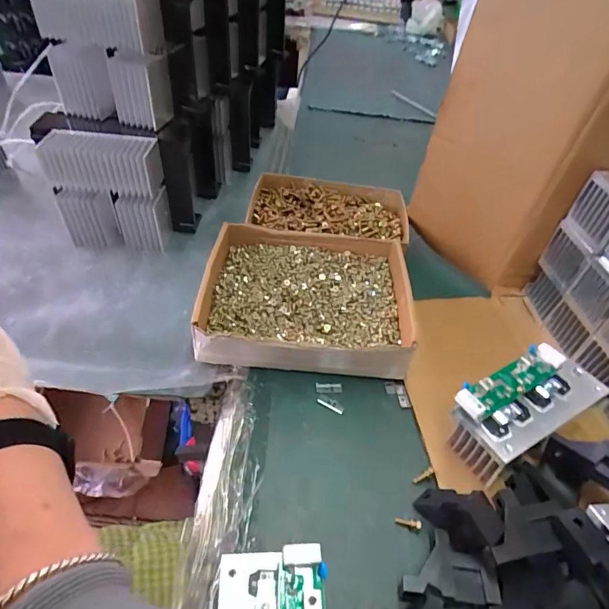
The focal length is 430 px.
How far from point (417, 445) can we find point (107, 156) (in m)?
0.45

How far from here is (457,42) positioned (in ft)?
1.38

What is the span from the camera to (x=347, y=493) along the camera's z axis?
350 millimetres

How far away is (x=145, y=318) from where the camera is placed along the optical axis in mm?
477

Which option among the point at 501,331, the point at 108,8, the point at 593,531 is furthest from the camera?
the point at 501,331

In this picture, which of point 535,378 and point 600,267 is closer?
point 535,378

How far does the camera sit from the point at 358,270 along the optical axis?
1.678 feet

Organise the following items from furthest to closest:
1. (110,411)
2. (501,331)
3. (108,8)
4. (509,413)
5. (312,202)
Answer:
(110,411)
(312,202)
(501,331)
(108,8)
(509,413)

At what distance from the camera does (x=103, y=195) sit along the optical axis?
1.712 feet

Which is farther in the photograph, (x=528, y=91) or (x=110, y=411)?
(x=110, y=411)

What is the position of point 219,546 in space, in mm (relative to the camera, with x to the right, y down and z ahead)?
(-62, 176, 315)

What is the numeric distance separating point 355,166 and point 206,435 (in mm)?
736

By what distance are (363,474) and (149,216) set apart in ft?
1.27

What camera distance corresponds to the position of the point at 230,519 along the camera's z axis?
0.33 meters

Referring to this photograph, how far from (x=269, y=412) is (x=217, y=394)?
0.200 ft

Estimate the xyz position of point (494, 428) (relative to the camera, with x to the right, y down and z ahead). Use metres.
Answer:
(0.149, 0.097, 0.340)

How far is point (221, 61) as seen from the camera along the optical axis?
0.62 metres

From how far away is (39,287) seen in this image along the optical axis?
521 mm

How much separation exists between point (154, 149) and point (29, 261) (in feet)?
0.70

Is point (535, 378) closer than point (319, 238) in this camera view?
Yes

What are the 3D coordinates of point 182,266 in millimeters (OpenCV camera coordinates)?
(-154, -48, 545)

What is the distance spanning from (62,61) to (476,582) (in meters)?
0.65

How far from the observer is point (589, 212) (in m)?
0.43
